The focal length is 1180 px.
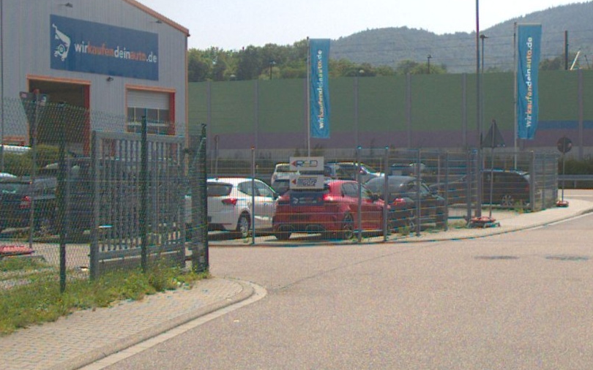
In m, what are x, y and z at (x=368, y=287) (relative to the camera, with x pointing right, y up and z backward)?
(0.95, -1.28, -15.45)

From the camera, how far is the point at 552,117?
7368cm

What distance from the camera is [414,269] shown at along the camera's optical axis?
1797 centimetres

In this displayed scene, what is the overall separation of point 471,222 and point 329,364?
2572 centimetres

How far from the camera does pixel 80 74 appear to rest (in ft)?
161

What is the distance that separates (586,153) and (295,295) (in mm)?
60810

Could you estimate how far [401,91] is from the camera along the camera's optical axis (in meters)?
77.9

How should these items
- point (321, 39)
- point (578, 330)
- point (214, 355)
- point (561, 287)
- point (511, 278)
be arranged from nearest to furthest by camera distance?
point (214, 355), point (578, 330), point (561, 287), point (511, 278), point (321, 39)

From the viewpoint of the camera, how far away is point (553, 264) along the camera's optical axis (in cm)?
1927

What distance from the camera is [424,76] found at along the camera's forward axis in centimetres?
7717

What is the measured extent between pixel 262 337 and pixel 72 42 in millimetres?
39359

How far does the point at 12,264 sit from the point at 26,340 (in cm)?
1042

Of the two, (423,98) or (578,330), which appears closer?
(578,330)

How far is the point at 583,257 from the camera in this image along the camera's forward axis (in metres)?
20.7

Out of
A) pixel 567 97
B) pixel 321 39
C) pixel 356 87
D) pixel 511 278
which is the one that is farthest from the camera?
pixel 356 87

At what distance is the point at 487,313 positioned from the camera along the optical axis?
12805 mm

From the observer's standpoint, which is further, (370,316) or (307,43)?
(307,43)

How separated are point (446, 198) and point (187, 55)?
26.9 metres

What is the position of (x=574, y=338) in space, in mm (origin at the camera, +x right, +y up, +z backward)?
(2576, -1354, -10906)

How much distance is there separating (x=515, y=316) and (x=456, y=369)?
3.46 meters

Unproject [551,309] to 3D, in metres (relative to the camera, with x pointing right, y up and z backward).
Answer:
(2.86, -1.33, -13.20)

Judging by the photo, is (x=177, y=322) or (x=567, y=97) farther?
(x=567, y=97)

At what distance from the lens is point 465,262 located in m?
19.5
